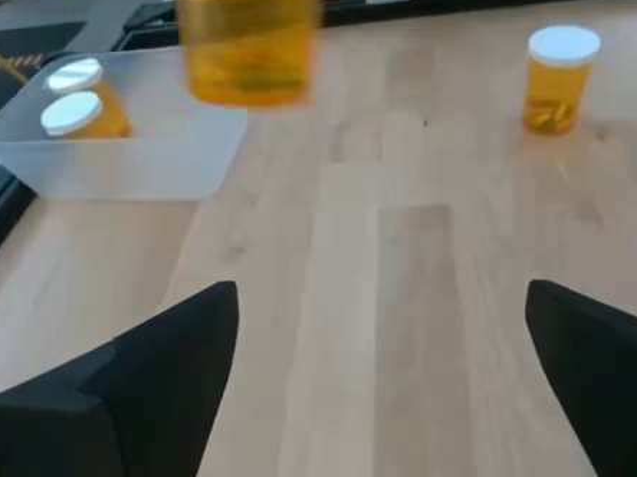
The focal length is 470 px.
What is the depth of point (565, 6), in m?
0.471
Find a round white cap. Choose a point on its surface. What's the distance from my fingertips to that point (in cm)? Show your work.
Where the fingertips would meet: pixel (386, 304), depth ≈ 11.0 cm
Round white cap: pixel (78, 73), depth ≈ 38.5 cm
Ahead = object depth - fingertip depth = 38.5 - 11.0 = 27.5 cm
Right of the fingertips ≈ -23.0 cm
Down from the fingertips ≈ -14.3 cm
Total distance = sqrt(ahead^2 + right^2 + down^2) = sqrt(27.5^2 + (-23.0)^2 + (-14.3)^2) = 38.6 cm
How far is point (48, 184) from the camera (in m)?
0.367
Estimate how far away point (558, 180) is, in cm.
31.7
